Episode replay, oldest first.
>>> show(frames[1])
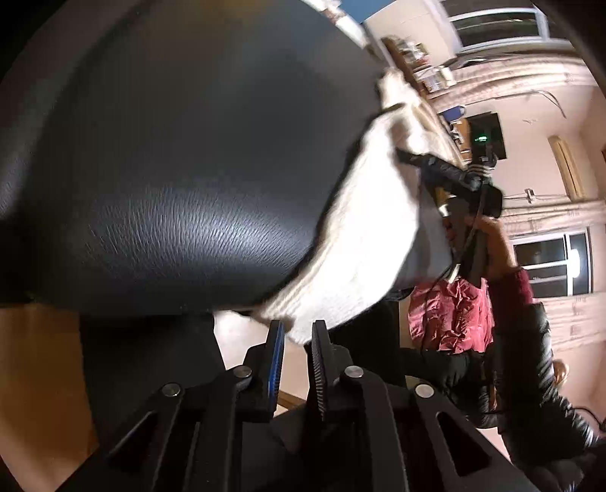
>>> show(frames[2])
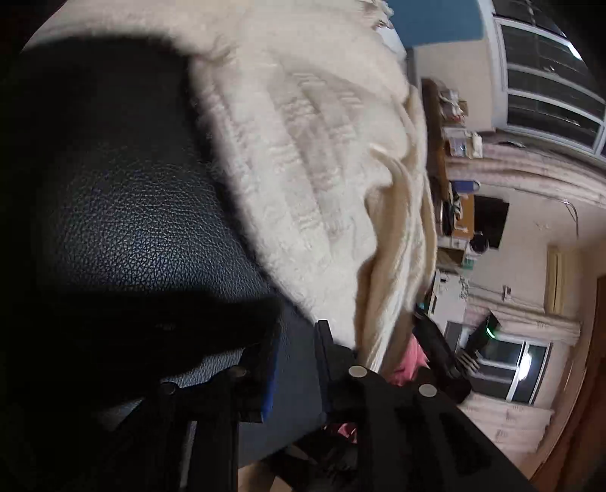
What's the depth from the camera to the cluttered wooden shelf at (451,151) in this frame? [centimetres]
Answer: Estimated at 102.5 cm.
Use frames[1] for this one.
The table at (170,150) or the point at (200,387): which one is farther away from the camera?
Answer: The table at (170,150) is the farther one.
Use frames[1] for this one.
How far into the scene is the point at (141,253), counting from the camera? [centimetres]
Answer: Looks like 9.6 cm.
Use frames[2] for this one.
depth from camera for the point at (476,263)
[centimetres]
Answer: Around 221.0 cm.
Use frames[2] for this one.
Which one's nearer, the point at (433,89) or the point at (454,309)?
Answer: The point at (433,89) is nearer the lens.
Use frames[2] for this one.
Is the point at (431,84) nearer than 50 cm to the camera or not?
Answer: no
